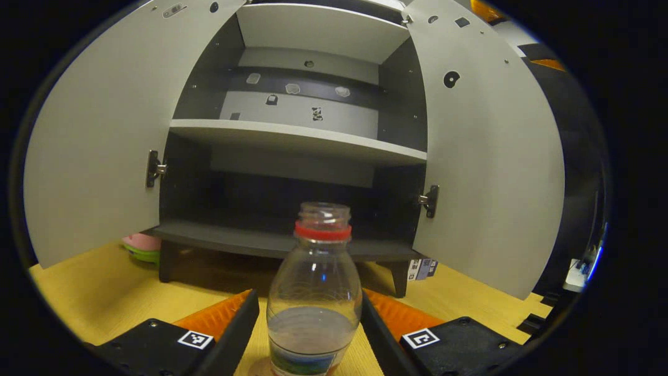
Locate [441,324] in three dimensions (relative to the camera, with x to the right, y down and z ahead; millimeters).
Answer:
(67, 87, 76)

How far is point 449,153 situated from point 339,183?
1.066ft

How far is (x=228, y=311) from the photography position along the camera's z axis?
0.092m

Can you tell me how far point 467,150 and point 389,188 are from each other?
0.826 feet

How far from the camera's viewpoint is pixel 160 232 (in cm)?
20.7

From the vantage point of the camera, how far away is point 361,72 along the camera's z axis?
0.586 m

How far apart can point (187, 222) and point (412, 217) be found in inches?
16.58

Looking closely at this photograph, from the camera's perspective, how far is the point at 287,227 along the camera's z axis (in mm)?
388

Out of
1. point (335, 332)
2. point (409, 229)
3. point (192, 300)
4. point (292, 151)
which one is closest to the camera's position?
point (335, 332)

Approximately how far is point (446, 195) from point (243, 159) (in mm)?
472

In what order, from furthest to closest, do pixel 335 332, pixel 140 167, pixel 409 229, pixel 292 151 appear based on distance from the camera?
pixel 292 151, pixel 409 229, pixel 140 167, pixel 335 332

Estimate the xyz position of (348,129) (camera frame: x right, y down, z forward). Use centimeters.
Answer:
(4.6, -20.0, 58.2)

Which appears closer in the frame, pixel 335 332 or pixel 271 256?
pixel 335 332

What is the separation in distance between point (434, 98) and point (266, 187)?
46.5 cm

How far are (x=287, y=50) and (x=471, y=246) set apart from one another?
0.772 m

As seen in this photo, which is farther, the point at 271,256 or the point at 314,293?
the point at 271,256

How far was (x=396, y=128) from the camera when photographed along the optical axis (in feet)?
1.611

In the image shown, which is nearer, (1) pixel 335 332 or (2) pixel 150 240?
(1) pixel 335 332

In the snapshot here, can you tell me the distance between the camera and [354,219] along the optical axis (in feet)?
1.800

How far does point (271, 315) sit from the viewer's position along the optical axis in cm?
10.0

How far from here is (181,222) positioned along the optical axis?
0.269 m

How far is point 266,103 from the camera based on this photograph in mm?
519

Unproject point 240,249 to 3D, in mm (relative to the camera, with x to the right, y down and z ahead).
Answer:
(-125, 94, 235)
